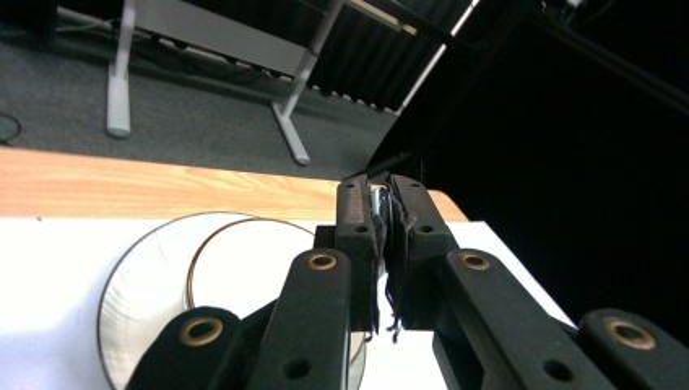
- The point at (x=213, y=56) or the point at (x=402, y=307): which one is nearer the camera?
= point at (x=402, y=307)
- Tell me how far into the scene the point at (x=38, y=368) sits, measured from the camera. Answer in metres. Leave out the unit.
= 0.2
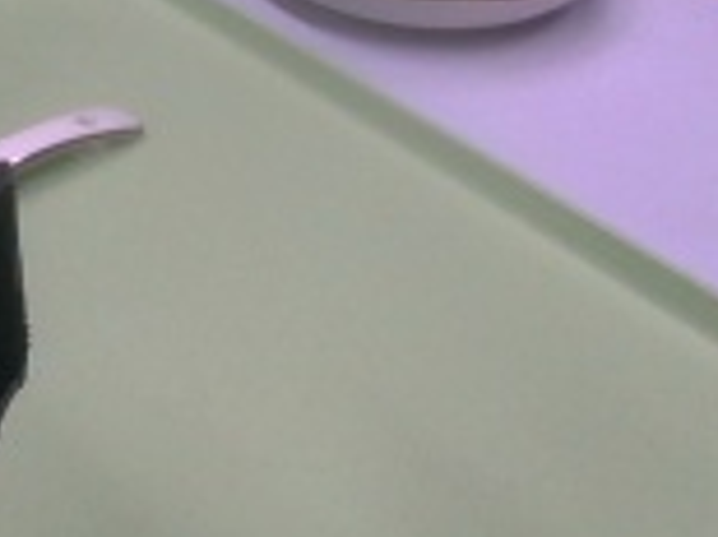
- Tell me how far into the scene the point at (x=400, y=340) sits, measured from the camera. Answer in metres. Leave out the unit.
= 0.3
